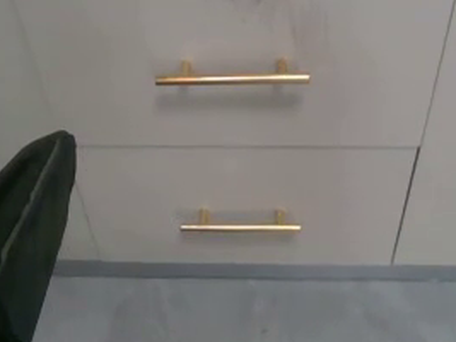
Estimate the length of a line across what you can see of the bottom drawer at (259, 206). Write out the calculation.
Physical size ≈ 40.4 cm
Endpoints: (87, 206), (402, 206)
Size in pixels = 402 − 87 = 315 px
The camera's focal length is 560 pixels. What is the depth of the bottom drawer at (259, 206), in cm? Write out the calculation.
Distance from the camera = focal length × physical size / size in pixels = 560 × 40.4 / 315 = 71.8 cm
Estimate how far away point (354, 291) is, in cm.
83.0
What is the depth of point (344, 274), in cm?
84.9
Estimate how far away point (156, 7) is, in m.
0.520
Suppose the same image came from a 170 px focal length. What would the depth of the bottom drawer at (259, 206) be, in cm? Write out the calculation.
Distance from the camera = focal length × physical size / size in pixels = 170 × 40.4 / 315 = 21.8 cm
